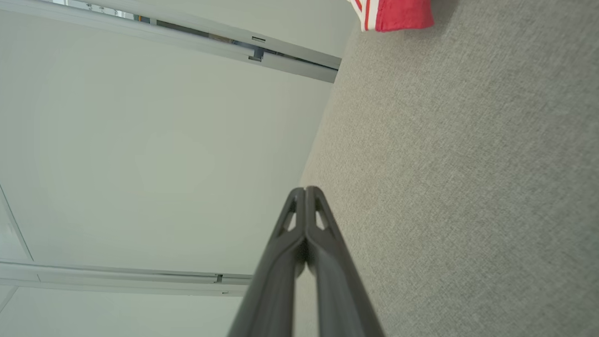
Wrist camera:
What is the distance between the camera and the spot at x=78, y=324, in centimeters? It's roughly 93 centimeters from the lens.
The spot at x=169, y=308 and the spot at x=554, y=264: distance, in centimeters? Looks like 126 centimeters.
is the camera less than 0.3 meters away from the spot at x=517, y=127 Yep.
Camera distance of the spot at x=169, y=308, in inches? Approximately 42 inches.
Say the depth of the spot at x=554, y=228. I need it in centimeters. I'd estimate 13 centimeters.
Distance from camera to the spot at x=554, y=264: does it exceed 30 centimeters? Nope.
